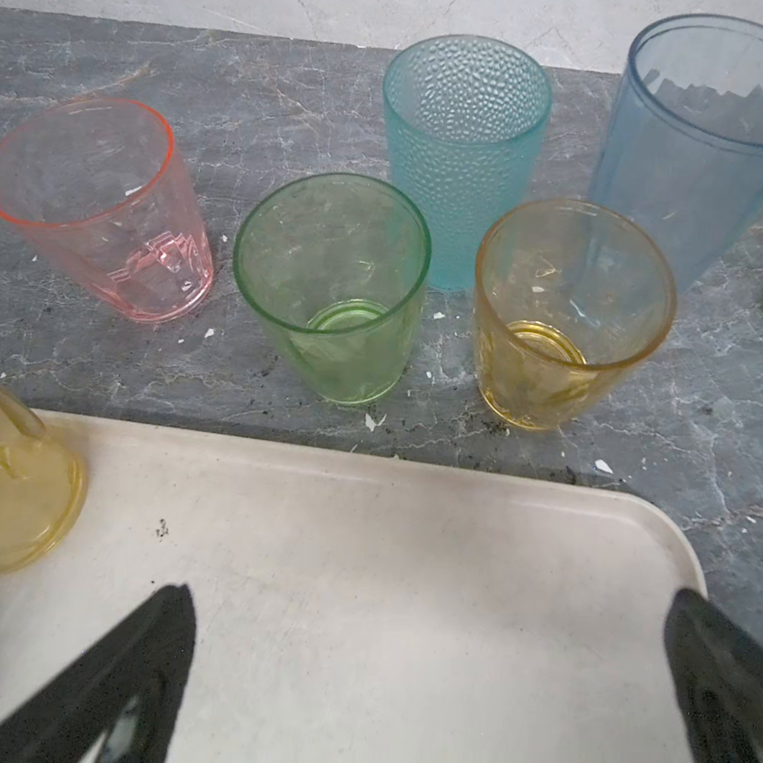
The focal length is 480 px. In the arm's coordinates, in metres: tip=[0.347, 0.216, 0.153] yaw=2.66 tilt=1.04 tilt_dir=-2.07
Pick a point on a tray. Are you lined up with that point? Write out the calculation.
Tray: at (433, 611)
Spot straight below the gripper: (427, 643)
Gap right in the image: about 0.002 m
Gap up in the image: about 0.011 m
Image right, in the arm's axes = (cos(yaw), sin(yaw)) = (cos(2.66), sin(2.66)) = (-0.886, 0.463)
Image up, in the arm's axes = (-sin(yaw), cos(yaw)) = (-0.463, -0.886)
Move = gap right * image right + gap up * image up = 0.002 * (-0.886, 0.463) + 0.011 * (-0.463, -0.886) = (-0.007, -0.009) m
Goal = tip + move = (0.347, 0.216) + (-0.007, -0.009) = (0.340, 0.207) m
Distance to move = sqrt((-0.007)^2 + (-0.009)^2) = 0.011 m
Lined up (within 0.02 m)? 0.011 < 0.02, so yes
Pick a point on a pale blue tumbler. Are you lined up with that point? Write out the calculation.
Pale blue tumbler: at (696, 82)
Spot straight below the gripper: (427, 643)
Gap right in the image: about 0.119 m
Gap up in the image: about 0.203 m
Image right, in the arm's axes = (cos(yaw), sin(yaw)) = (cos(2.66), sin(2.66)) = (-0.886, 0.463)
Image up, in the arm's axes = (-sin(yaw), cos(yaw)) = (-0.463, -0.886)
Move = gap right * image right + gap up * image up = 0.119 * (-0.886, 0.463) + 0.203 * (-0.463, -0.886) = (-0.199, -0.125) m
Goal = tip + move = (0.347, 0.216) + (-0.199, -0.125) = (0.148, 0.091) m
Distance to move = sqrt((-0.199)^2 + (-0.125)^2) = 0.235 m
Lined up (within 0.02 m)? 0.235 >= 0.02, so no
